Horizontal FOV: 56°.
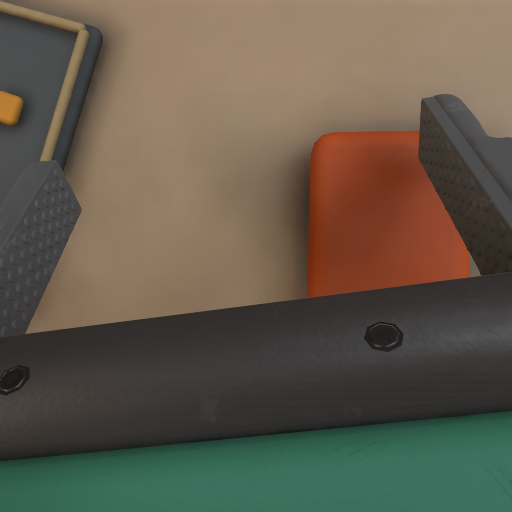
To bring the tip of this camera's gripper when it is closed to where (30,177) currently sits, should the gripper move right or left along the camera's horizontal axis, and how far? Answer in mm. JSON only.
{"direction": "left", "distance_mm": 61}

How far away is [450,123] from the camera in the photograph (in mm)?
123

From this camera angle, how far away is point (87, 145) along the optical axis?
0.646 ft

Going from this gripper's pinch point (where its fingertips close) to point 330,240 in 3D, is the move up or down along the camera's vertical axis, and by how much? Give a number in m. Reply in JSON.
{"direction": "down", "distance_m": 0.025}

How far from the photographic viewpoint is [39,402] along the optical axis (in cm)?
6.2

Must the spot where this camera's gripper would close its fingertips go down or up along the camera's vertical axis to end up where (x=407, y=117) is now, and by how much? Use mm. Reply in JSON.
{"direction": "up", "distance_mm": 21}

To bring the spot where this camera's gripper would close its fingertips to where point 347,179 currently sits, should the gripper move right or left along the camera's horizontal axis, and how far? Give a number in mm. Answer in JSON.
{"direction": "right", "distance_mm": 37}

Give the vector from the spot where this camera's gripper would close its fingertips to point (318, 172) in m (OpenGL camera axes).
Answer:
(0.027, -0.002, -0.015)

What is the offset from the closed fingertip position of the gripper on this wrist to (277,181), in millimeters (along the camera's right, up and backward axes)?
(14, -2, -35)

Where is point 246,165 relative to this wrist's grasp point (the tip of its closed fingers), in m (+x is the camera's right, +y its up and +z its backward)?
(0.002, 0.005, -0.037)

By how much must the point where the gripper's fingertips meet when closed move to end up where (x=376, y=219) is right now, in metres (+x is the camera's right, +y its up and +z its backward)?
(0.046, -0.019, -0.010)

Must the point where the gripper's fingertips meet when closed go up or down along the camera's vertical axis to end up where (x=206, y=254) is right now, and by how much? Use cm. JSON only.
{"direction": "down", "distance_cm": 3.0}

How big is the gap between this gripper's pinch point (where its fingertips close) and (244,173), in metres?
0.037

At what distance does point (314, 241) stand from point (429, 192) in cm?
4.1

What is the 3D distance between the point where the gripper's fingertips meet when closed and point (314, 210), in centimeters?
3.4

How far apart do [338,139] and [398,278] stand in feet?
0.168

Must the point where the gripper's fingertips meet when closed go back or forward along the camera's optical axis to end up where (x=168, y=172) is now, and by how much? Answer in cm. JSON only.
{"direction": "forward", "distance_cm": 4.2}

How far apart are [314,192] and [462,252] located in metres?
0.053

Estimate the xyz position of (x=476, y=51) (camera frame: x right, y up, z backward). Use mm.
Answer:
(81, 75, -174)

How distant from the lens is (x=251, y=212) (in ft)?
0.611
